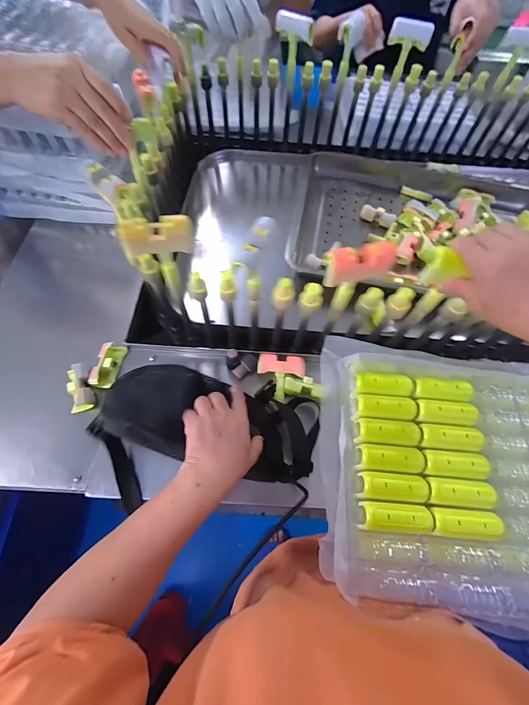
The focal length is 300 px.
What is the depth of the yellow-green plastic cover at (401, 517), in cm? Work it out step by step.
Endpoints: (362, 515), (433, 521)
Real size ≈ 8.0 cm
Size in the image = √((433 − 362)² + (521 − 515)²) = 71 px
Depth = focal length × real size / size in the image = 300 × 8.0 / 71 = 33.8 cm
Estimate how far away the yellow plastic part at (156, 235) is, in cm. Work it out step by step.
Endpoints: (118, 235), (193, 232)
Real size ≈ 8.4 cm
Size in the image = √((193 − 118)² + (235 − 232)²) = 75 px
Depth = focal length × real size / size in the image = 300 × 8.4 / 75 = 33.6 cm
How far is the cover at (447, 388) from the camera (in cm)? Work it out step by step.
Endpoints: (414, 387), (474, 392)
Real size ≈ 7.9 cm
Size in the image = √((474 − 414)² + (392 − 387)²) = 60 px
Depth = focal length × real size / size in the image = 300 × 7.9 / 60 = 39.5 cm
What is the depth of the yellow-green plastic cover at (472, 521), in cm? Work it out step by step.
Endpoints: (434, 522), (505, 527)
Real size ≈ 8.0 cm
Size in the image = √((505 − 434)² + (527 − 522)²) = 71 px
Depth = focal length × real size / size in the image = 300 × 8.0 / 71 = 33.8 cm
